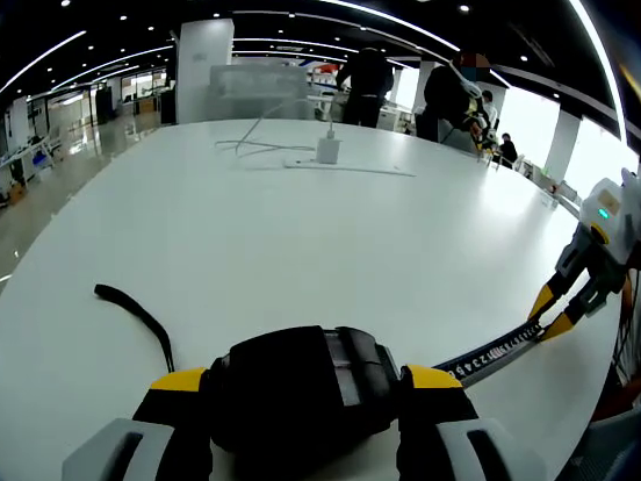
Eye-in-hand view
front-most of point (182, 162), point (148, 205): point (148, 205)
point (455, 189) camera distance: 0.544 m
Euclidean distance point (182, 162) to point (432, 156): 0.830 m
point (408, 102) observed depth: 5.387 m
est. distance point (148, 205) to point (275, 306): 0.271 m
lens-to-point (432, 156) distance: 0.833 m
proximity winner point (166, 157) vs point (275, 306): point (275, 306)
